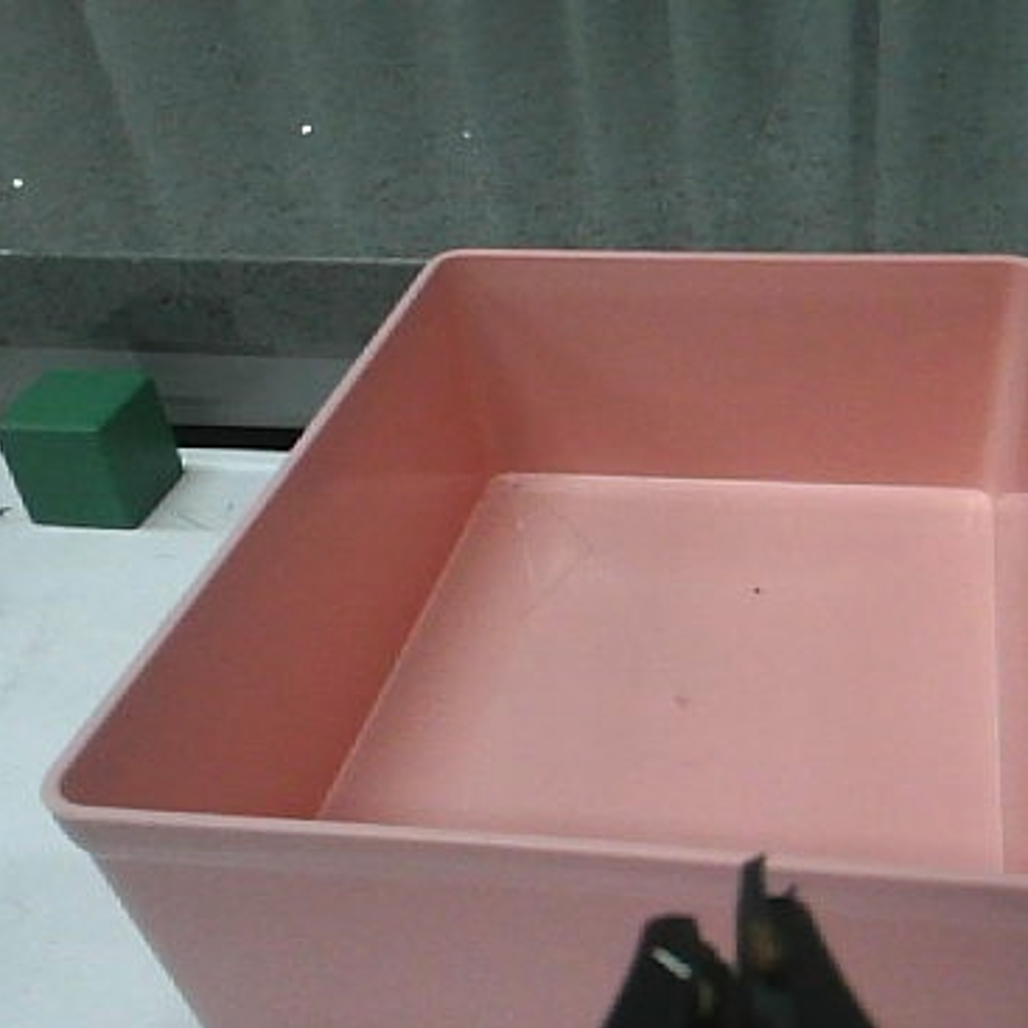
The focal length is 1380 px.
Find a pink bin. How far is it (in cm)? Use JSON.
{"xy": [654, 572], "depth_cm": 54.5}
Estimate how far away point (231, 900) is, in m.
0.33
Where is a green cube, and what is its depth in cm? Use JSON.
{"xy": [88, 446], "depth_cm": 57.0}
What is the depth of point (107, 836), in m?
0.32
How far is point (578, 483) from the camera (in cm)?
60.0
